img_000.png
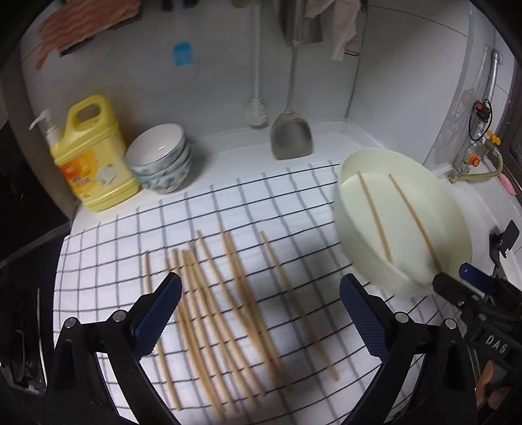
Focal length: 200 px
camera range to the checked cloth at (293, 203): 34.1 cm
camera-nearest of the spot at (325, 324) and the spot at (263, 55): the spot at (325, 324)
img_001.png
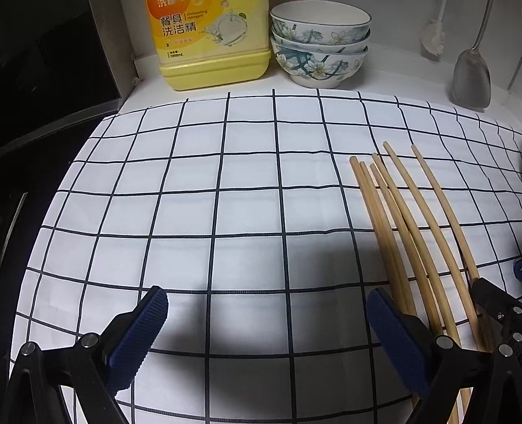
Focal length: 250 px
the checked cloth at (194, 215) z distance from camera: 17.6 cm
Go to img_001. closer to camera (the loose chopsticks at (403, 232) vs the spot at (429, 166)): the loose chopsticks at (403, 232)
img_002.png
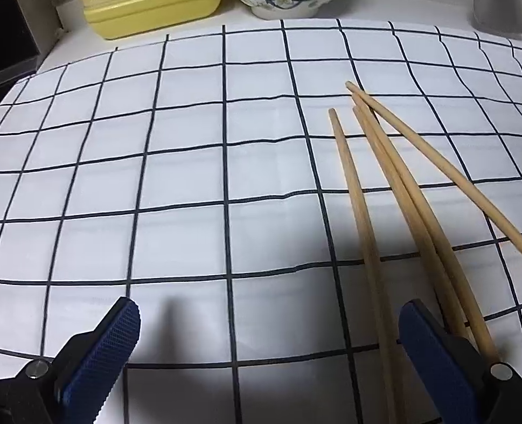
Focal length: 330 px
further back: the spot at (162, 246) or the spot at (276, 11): the spot at (276, 11)
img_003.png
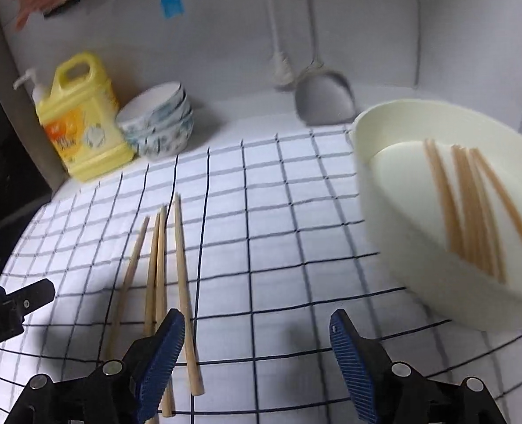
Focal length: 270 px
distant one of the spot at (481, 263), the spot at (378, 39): the spot at (378, 39)
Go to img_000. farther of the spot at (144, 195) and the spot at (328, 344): the spot at (144, 195)
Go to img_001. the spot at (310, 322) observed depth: 13.2 cm
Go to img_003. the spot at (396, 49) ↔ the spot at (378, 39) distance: 4.3 cm
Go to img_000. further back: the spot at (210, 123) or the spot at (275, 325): the spot at (210, 123)
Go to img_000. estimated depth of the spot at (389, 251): 25.9 cm
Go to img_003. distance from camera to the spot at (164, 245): 27.2 cm
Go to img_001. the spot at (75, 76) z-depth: 23.4 cm
